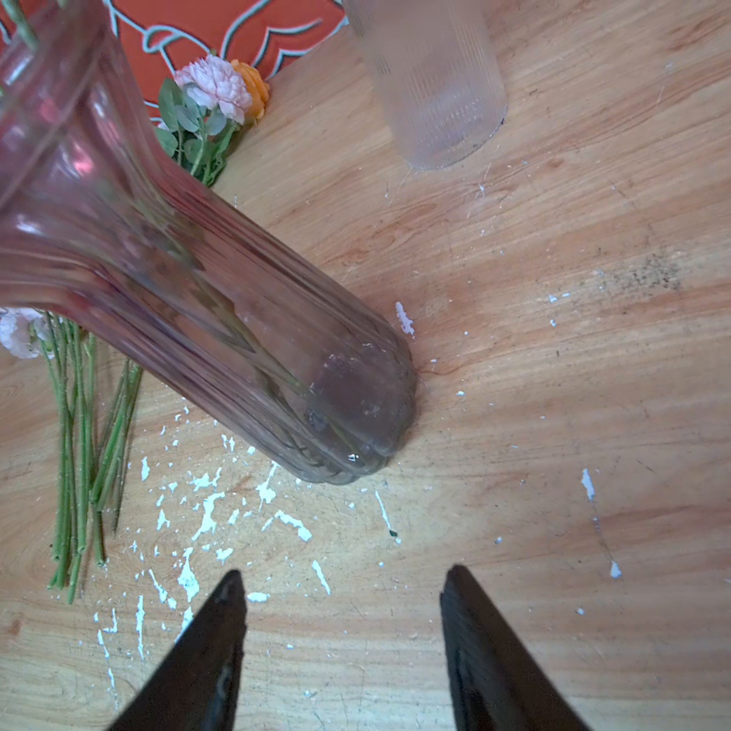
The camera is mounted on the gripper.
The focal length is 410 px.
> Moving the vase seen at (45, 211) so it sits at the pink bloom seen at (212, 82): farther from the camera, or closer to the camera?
farther
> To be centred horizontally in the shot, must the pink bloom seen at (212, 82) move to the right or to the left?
right
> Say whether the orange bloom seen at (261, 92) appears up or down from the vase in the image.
up
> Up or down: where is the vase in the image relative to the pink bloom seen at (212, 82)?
down
